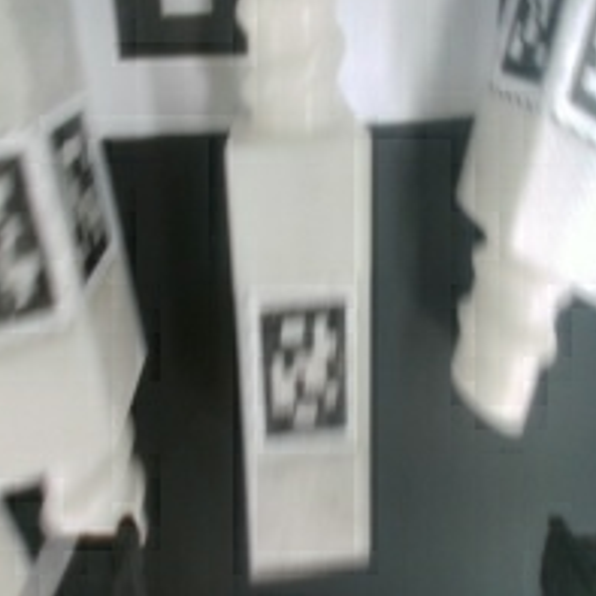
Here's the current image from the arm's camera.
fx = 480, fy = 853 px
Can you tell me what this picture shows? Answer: Several pale, turned posts that look like furniture legs, with black-and-white square-patterned tags stuck on them, stand out against a dark grey surface.
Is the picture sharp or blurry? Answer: It's quite blurry, with soft edges throughout.
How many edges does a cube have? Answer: A cube has twelve edges.
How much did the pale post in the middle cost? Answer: Can't tell from the photo
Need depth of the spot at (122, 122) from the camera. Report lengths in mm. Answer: 128
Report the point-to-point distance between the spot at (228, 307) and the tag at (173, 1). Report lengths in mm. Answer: 49
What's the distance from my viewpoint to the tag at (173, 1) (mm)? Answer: 123
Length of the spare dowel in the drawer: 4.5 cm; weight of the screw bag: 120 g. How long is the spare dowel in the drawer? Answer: 4.5 cm
